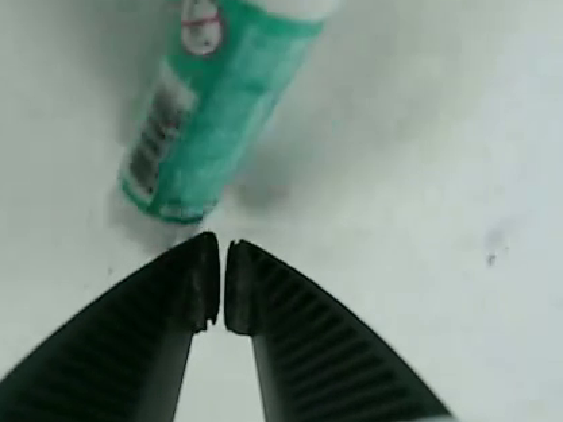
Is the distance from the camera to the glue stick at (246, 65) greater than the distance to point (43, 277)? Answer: no
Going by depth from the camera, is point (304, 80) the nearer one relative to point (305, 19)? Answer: no
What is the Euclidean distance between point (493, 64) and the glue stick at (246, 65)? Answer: Close to 4.2 cm.
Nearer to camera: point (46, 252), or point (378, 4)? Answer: That would be point (378, 4).
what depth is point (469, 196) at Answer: Estimated at 12.2 cm.
